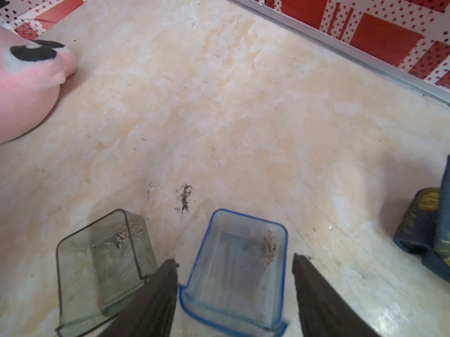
| the pink plush in-plane gripper correction | Left by 17.4 cm; up by 8.4 cm |
| the floral cloth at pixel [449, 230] lateral side relative to the gripper | Right |
| Image vertical correction to aim the gripper at the floral cloth | Up |
| gripper advance to level with the pink plush | 10.0 cm |
| viewer distance to the floral cloth | 10.3 cm |
